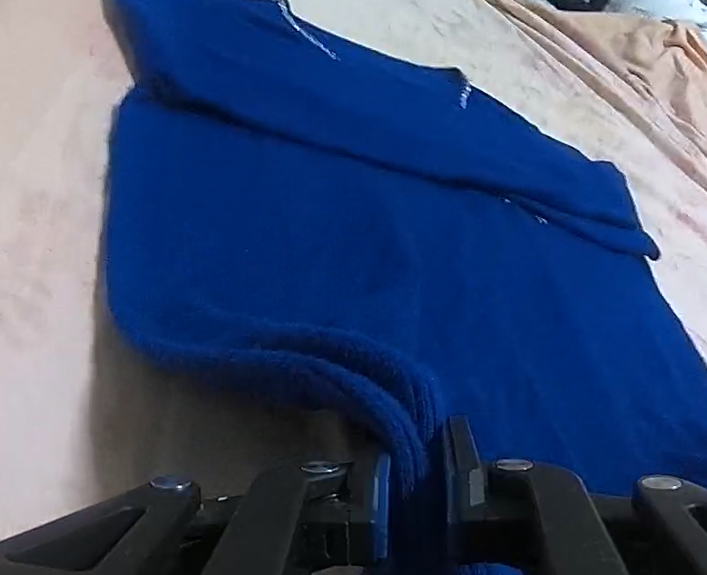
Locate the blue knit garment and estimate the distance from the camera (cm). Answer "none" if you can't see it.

column 348, row 248, 33.4 cm

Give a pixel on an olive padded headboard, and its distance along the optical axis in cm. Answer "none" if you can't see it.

none

